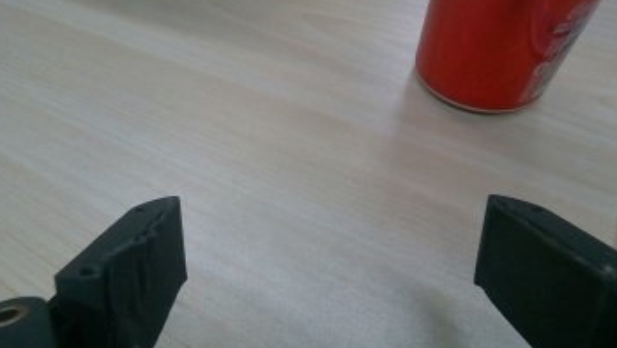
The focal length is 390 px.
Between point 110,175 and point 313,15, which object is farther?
point 313,15

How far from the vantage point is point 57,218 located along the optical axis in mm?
135

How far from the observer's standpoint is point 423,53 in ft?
0.55

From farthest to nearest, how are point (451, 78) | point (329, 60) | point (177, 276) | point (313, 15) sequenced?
point (313, 15) → point (329, 60) → point (451, 78) → point (177, 276)

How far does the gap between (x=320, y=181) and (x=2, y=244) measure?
0.377ft

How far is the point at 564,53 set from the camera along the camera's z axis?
0.15 m

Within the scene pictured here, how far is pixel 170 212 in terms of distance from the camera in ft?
0.28

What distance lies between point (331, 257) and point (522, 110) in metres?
0.11

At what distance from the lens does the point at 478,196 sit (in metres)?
0.14

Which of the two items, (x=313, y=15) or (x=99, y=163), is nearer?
(x=99, y=163)

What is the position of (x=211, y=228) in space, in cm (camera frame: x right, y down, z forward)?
(-3.4, 1.9, 13.3)

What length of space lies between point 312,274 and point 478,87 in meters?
0.10

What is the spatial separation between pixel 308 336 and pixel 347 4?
18.1 centimetres

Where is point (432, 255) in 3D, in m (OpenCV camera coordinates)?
(0.041, 0.027, 0.127)

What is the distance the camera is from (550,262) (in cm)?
7.2

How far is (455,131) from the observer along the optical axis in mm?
161

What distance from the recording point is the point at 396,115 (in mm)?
166

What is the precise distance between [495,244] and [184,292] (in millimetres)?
90

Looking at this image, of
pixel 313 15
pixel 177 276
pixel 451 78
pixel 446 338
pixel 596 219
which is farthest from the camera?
pixel 313 15

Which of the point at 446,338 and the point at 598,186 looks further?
the point at 598,186

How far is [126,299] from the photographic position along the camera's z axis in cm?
6.6

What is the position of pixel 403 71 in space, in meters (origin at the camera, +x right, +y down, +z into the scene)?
(0.045, -0.048, 0.184)

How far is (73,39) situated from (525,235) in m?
0.23
